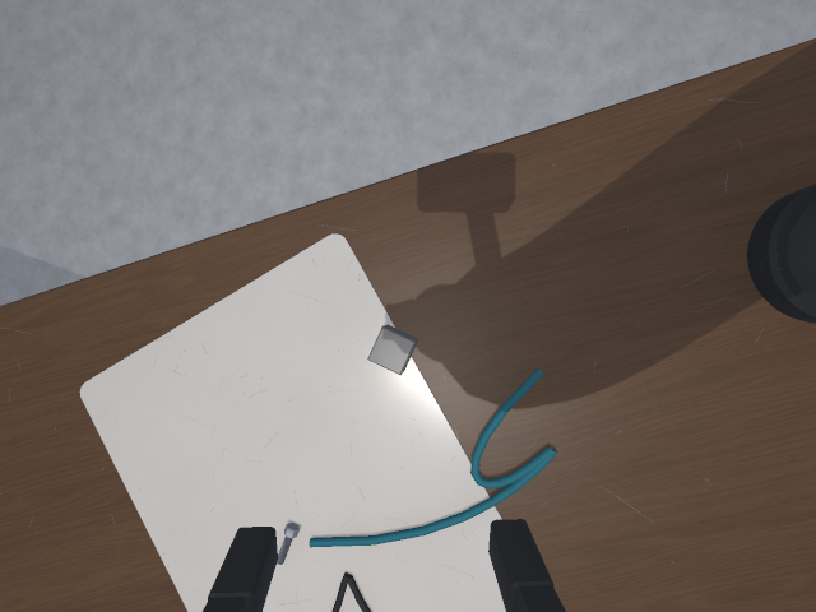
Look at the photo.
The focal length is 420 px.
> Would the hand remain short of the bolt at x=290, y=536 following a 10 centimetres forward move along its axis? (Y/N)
Y
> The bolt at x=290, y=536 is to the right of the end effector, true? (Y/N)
N
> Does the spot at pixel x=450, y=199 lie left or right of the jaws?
Should be right.
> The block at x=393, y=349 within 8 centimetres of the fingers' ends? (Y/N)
N
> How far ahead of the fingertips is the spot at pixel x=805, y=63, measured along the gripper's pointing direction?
Estimated 215 millimetres.
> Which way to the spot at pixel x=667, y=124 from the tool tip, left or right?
Confirmed: right.
